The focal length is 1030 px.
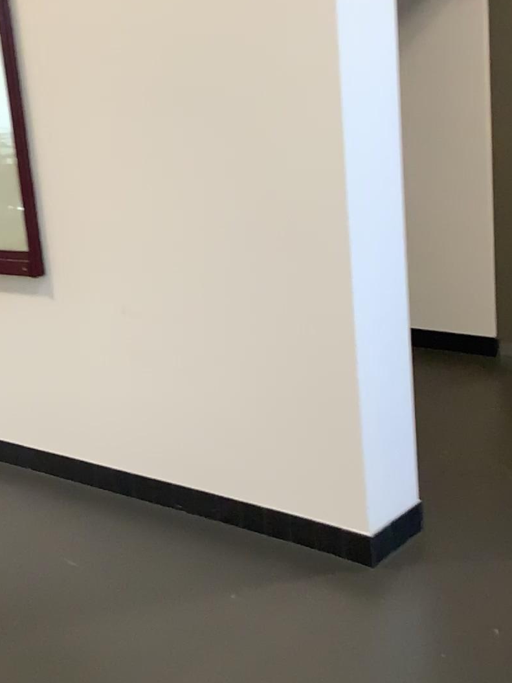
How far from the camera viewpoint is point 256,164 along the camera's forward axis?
9.76 feet

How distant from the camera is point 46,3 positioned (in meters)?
3.33

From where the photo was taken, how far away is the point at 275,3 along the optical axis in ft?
9.18

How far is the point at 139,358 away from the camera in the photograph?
3.49 m

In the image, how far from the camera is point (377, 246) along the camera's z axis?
2.99 metres

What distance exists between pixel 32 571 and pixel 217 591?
60 centimetres

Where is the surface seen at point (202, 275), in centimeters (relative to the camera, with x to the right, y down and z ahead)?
(-17, -21, 322)

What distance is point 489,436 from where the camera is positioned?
4.04m

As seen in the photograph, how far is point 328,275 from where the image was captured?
291 centimetres

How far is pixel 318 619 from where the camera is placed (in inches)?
110

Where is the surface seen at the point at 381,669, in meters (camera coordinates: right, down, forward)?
(0.30, 0.80, 2.57)

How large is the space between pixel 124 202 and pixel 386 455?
1.16 meters

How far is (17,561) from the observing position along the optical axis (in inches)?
128

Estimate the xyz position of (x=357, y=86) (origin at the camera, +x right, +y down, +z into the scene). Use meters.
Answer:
(0.27, -0.69, 2.80)
